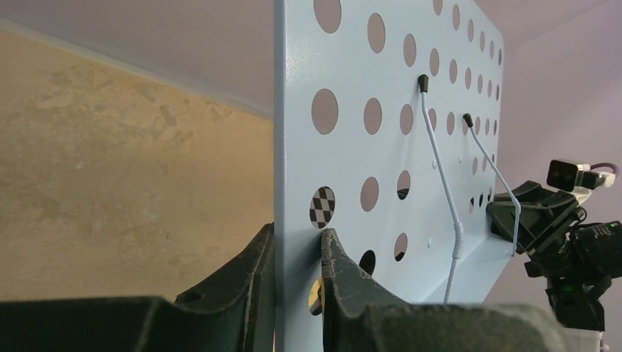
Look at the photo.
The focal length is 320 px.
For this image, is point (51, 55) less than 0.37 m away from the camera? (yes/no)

no

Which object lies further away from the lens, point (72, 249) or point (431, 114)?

point (72, 249)

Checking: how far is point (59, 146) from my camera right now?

0.464 m

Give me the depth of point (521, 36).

0.883 m

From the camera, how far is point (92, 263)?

0.444 m

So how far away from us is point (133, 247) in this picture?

0.494 m

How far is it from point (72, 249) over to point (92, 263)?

0.032 m

